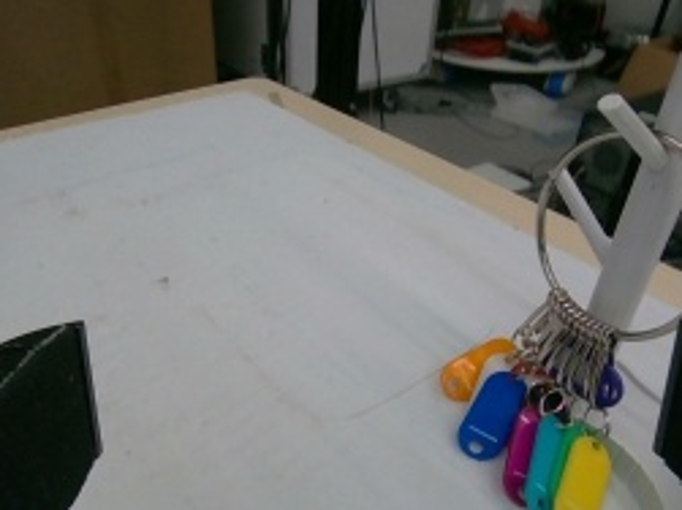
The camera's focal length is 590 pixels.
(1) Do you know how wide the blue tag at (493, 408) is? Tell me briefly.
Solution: 21 mm wide.
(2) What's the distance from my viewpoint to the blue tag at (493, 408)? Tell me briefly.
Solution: Looks like 281 mm.
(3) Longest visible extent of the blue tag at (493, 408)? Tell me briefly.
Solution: 46 mm.
